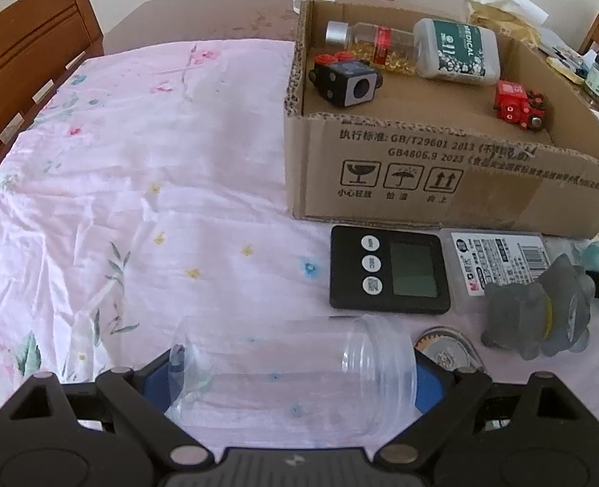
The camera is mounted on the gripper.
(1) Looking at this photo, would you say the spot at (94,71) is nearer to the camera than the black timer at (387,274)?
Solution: No
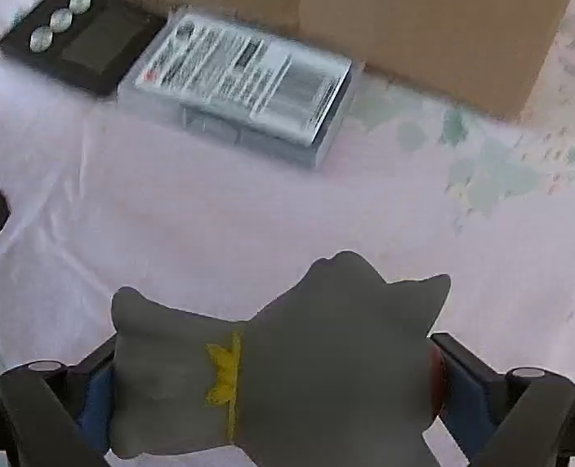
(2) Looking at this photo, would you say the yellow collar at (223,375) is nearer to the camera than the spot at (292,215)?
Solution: Yes
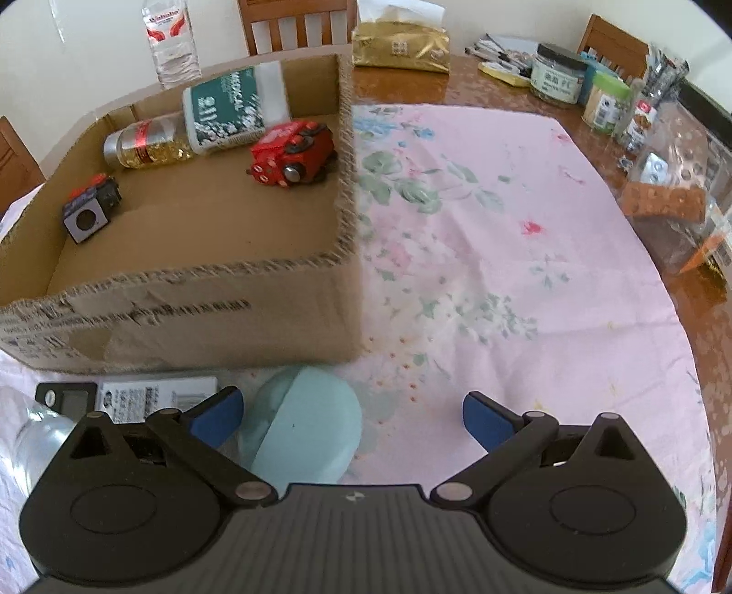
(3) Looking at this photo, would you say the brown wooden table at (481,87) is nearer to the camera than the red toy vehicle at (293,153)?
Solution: No
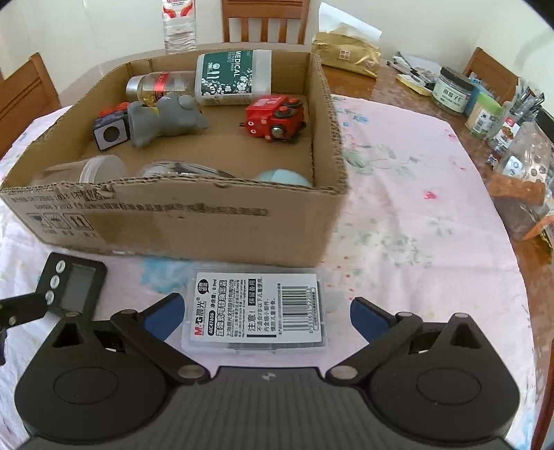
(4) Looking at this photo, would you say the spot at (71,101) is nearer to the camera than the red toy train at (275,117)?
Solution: No
